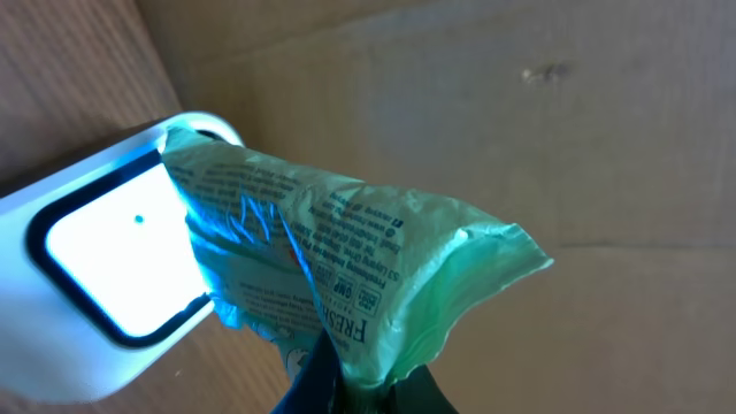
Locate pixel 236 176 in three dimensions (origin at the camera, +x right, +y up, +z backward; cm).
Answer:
(-3.4, 0.8, -9.9)

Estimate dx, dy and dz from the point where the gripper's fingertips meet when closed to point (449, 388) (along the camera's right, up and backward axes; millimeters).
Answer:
(73, -123, -226)

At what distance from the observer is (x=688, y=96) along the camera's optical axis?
0.555 ft

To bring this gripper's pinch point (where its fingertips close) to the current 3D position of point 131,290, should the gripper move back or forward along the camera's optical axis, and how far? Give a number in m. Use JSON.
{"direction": "forward", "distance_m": 0.056}

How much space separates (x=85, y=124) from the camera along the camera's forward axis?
0.652 feet

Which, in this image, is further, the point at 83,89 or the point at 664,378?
the point at 664,378

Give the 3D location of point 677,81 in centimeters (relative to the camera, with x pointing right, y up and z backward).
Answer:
(14.2, 5.6, -16.8)

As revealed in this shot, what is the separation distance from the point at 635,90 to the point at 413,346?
177mm

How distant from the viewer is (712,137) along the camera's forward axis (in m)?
0.173

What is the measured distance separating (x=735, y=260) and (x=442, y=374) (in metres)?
0.212

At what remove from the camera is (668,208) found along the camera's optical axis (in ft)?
0.634

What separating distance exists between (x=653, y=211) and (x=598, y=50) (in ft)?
0.298

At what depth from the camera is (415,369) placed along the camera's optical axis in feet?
0.222

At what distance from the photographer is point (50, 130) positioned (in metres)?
0.184

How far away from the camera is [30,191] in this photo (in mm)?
127

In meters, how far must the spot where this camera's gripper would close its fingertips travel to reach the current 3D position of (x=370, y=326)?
0.030

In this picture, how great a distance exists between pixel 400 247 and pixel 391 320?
0.014m

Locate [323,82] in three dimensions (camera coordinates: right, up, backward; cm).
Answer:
(-2.6, 7.7, -23.3)

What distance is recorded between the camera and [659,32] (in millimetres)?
163

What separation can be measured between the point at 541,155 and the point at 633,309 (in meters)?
0.115

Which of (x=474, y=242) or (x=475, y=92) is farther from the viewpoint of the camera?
(x=475, y=92)

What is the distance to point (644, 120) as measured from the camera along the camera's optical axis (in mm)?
180

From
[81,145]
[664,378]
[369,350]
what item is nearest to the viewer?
[369,350]

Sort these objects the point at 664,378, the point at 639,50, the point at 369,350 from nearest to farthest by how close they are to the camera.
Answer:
the point at 369,350
the point at 639,50
the point at 664,378

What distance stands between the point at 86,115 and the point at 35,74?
2.7cm

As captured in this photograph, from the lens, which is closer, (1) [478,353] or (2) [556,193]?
(2) [556,193]

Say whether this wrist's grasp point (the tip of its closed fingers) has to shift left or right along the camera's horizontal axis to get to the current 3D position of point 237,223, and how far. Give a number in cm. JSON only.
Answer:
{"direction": "left", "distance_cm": 3.3}
